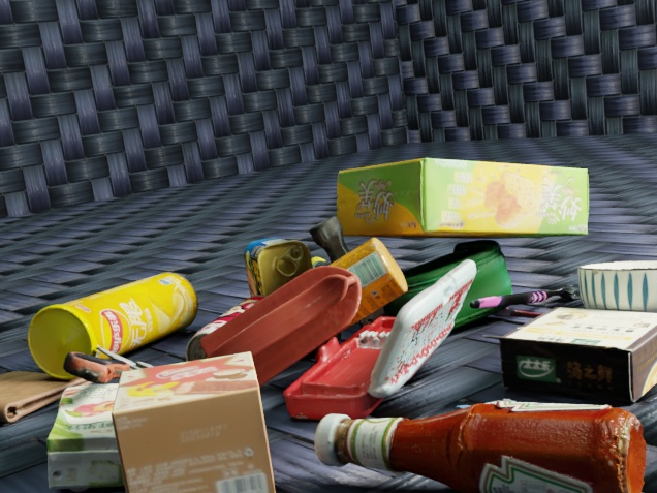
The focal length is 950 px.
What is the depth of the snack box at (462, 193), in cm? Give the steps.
Edges: (336, 196), (589, 196)
True size across the line of sight ≈ 25.5 cm
Apparent size = 589 - 336 = 253 px
Depth = focal length * true size / apparent size = 950 * 25.5 / 253 = 95.8 cm
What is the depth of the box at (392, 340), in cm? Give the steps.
Edges: (293, 418), (477, 266)
True size across the line of sight ≈ 20.2 cm
Apparent size = sqrt((477 - 293)^2 + (418 - 266)^2) = 239 px
Depth = focal length * true size / apparent size = 950 * 20.2 / 239 = 80.3 cm
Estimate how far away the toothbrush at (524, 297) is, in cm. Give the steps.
Edges: (470, 303), (577, 293)
True size across the line of sight ≈ 10.9 cm
Apparent size = sqrt((577 - 470)^2 + (303 - 293)^2) = 107 px
Depth = focal length * true size / apparent size = 950 * 10.9 / 107 = 96.8 cm
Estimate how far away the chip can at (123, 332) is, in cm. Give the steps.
Edges: (30, 354), (190, 283)
True size across the line of sight ≈ 18.1 cm
Apparent size = sqrt((190 - 30)^2 + (354 - 283)^2) = 175 px
Depth = focal length * true size / apparent size = 950 * 18.1 / 175 = 98.3 cm
